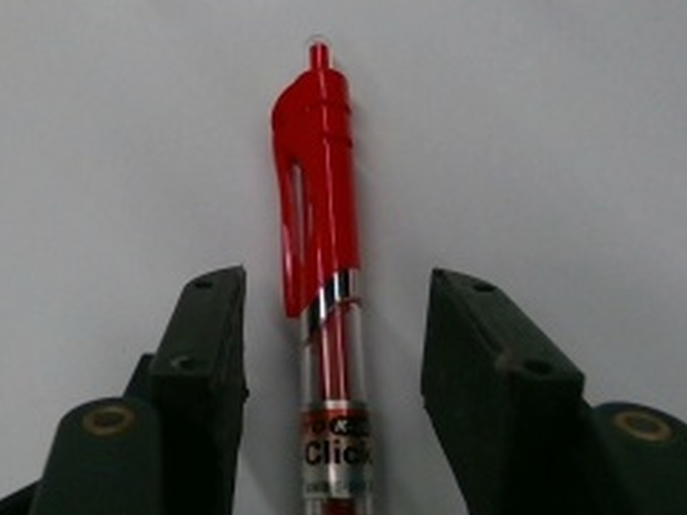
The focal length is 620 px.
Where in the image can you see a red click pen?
(319, 201)

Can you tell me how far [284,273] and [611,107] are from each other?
3.04 inches

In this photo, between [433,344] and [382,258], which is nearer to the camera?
[433,344]

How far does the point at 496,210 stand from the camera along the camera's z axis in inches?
5.04

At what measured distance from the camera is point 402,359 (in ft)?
0.38

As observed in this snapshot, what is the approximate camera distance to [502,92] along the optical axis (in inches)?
5.42

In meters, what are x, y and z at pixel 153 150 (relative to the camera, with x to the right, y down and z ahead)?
(-0.041, -0.023, 0.131)

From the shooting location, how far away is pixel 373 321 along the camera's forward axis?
0.391 feet

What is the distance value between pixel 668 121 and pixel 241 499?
0.372 ft

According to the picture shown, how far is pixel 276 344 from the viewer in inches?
4.62

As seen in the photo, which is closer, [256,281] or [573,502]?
[573,502]

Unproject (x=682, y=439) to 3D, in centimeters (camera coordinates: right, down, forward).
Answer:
(3.5, 1.9, 6.8)

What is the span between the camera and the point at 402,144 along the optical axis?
5.23 inches

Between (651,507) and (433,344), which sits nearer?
(651,507)

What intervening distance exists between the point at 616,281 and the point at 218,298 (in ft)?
0.26

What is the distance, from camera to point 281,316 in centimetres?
11.9

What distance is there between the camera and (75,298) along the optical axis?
0.390 feet

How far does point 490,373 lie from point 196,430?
0.04 meters
